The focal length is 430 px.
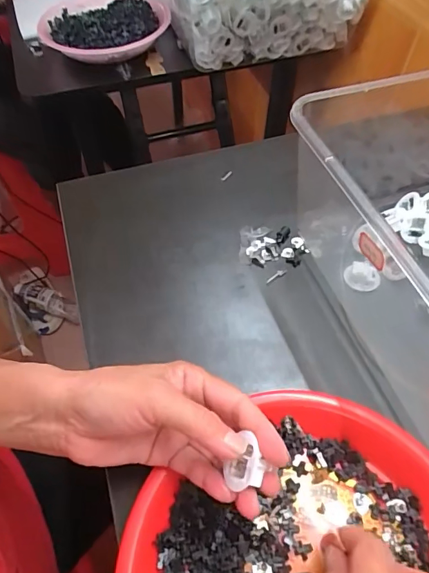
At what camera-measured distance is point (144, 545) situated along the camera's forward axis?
0.284 meters

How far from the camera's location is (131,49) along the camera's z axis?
58.6 cm

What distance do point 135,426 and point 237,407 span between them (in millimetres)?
63

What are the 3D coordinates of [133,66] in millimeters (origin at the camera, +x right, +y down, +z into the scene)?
(-125, -339, 647)

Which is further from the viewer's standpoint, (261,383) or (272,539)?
(261,383)

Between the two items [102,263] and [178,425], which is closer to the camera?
[178,425]

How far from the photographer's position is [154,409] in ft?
0.832

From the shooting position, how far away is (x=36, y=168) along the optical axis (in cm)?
89.3

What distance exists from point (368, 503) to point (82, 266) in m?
0.320

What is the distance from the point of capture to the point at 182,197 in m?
0.499

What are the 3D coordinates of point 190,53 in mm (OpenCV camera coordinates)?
(-35, -342, 619)

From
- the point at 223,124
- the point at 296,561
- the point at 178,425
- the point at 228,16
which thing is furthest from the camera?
the point at 223,124

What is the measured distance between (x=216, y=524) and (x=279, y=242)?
10.37 inches

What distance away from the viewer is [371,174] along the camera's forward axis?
0.490 m

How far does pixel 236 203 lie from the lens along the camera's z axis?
489 mm

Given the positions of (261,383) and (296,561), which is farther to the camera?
(261,383)

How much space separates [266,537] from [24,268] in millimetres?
1121

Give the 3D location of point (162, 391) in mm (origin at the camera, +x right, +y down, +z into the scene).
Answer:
(-31, 62, 257)

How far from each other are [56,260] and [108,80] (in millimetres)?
676

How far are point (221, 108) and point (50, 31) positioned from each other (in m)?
0.333

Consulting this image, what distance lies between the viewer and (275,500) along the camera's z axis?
0.310 metres

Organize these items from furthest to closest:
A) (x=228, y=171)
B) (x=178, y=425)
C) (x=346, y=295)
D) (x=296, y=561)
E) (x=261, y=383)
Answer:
(x=228, y=171) > (x=346, y=295) > (x=261, y=383) > (x=296, y=561) > (x=178, y=425)

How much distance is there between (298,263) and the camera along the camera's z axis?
0.438m
